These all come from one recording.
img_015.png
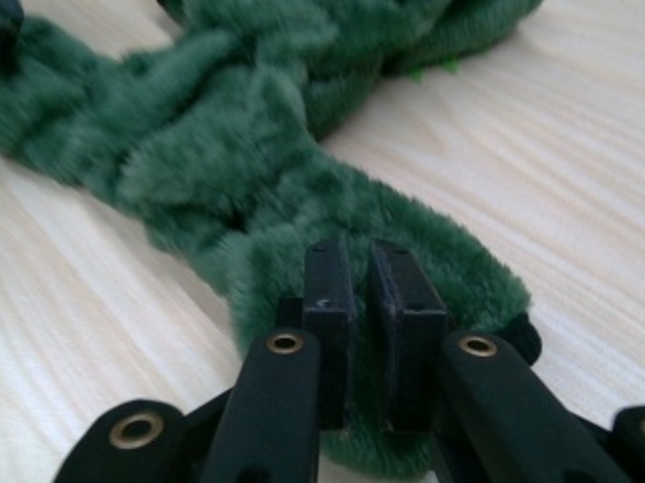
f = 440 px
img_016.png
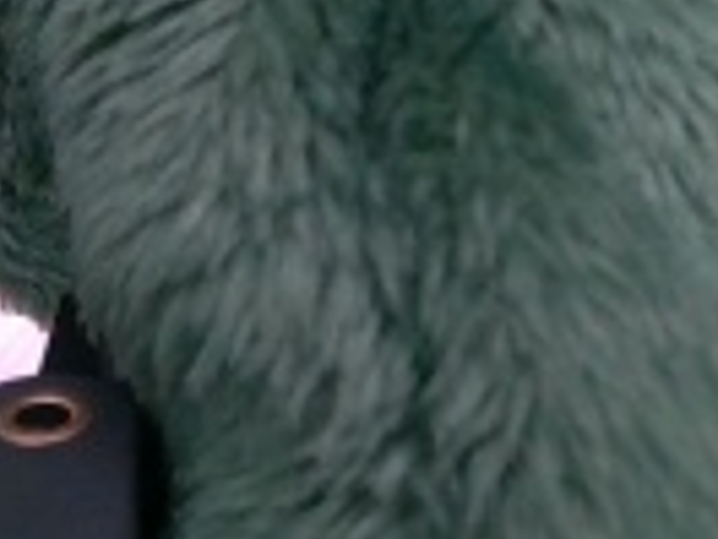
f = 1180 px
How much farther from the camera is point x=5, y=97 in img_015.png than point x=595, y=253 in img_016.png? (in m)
0.088m

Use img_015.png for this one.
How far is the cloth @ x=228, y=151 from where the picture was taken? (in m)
~0.135m

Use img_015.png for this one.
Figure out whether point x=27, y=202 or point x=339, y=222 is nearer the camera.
point x=339, y=222

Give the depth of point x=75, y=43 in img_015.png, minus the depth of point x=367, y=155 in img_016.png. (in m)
0.100m

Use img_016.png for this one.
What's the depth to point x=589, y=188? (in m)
~0.068m

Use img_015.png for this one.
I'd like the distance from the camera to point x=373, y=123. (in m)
~0.184m

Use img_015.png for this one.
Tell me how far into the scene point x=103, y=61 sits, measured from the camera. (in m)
~0.169m

